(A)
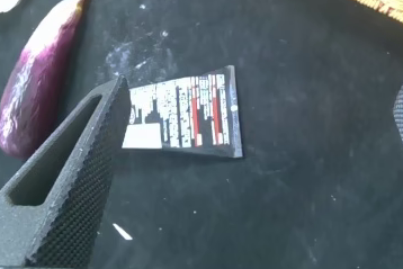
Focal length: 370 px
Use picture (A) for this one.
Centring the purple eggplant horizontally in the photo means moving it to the right.
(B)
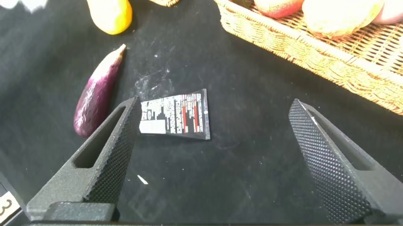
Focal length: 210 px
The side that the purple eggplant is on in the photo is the left.
